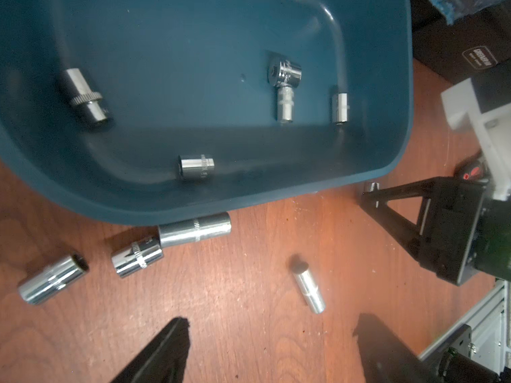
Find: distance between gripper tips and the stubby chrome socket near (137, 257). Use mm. 95 millimeters
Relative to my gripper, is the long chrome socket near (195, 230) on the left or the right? left
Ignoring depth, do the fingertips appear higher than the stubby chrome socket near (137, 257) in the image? no
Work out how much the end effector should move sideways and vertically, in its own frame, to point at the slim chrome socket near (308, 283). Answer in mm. 30 millimeters right, then 80 millimeters down
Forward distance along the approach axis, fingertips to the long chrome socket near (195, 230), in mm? 64 millimeters
